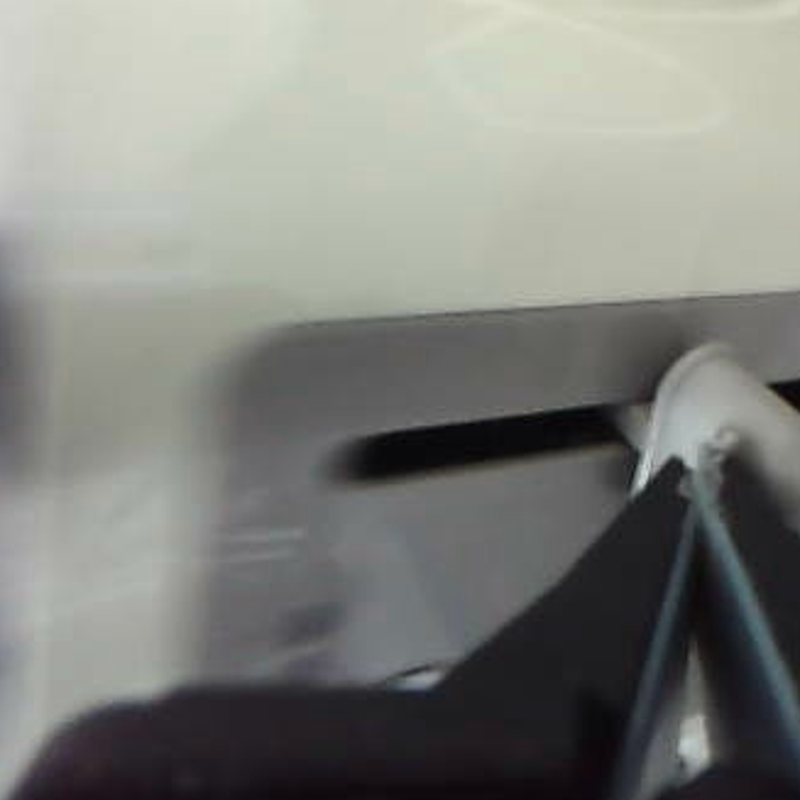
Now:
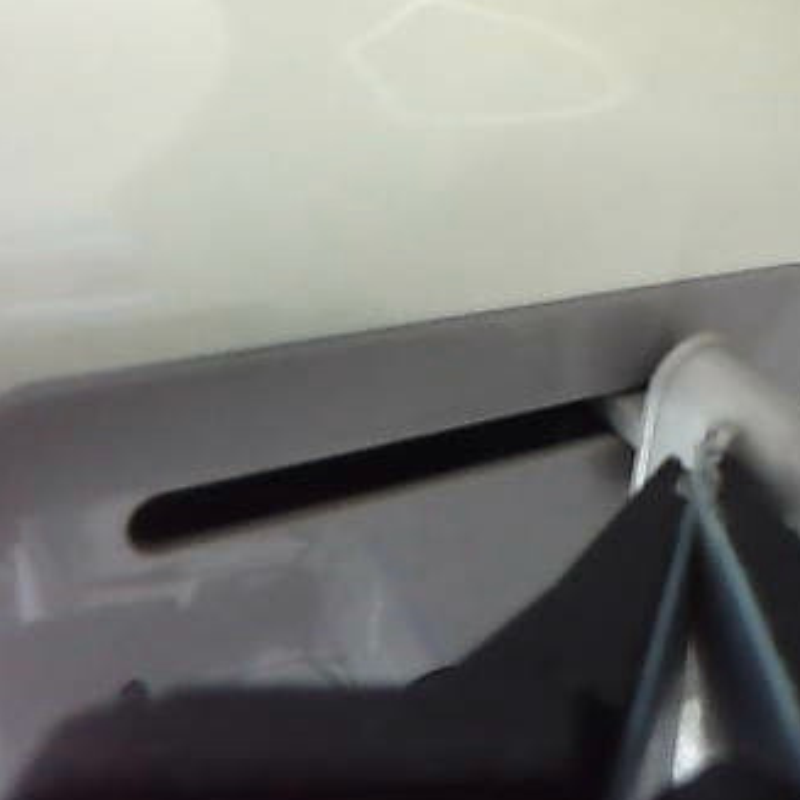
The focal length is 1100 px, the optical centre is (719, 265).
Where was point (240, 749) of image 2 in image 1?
on the gripper
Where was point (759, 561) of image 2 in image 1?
on the gripper
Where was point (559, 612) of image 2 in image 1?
on the gripper
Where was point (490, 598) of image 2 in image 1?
hidden
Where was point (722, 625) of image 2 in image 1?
on the gripper
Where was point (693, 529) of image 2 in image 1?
on the gripper
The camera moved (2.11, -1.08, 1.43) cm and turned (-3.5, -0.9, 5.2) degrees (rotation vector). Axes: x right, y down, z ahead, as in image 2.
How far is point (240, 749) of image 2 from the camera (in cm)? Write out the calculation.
Same point in image 1: it moves with the camera, so can't triangulate
Estimated depth ≈ 5.4 cm
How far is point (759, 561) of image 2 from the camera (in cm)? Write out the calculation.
Same point in image 1: it moves with the camera, so can't triangulate
Estimated depth ≈ 10.2 cm
